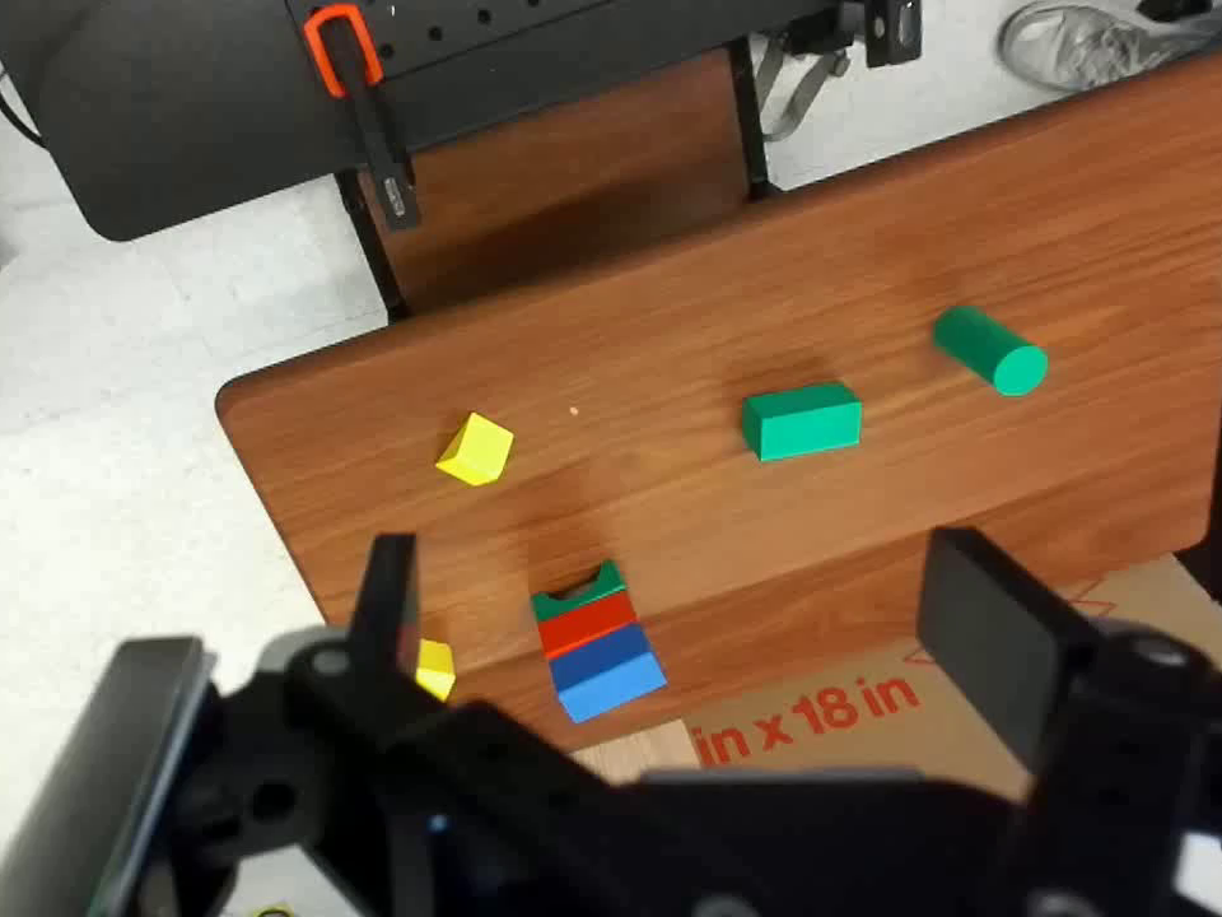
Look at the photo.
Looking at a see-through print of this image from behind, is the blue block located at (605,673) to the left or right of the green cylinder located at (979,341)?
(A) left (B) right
B
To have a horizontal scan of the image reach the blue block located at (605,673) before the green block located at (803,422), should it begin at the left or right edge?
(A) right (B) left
B
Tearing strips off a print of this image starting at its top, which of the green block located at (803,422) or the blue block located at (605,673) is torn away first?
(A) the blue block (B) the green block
B
